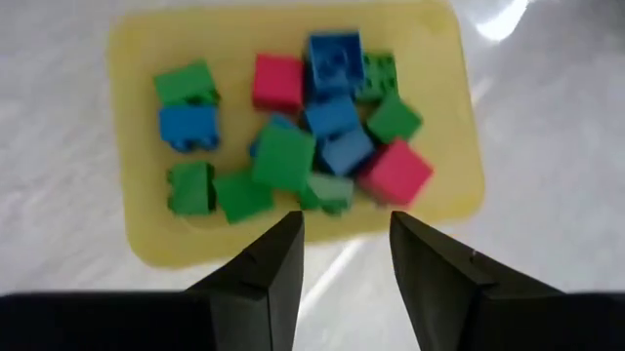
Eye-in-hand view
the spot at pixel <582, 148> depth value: 26.7 centimetres
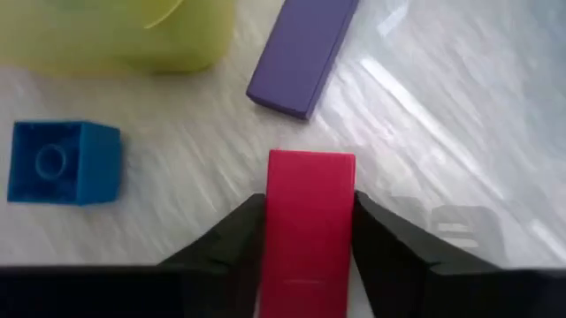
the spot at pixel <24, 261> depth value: 11.3 centimetres
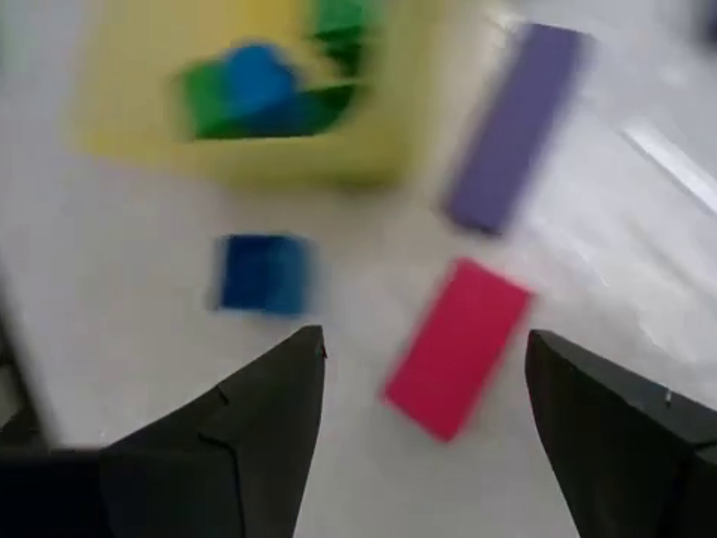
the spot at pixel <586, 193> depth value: 17.0 centimetres
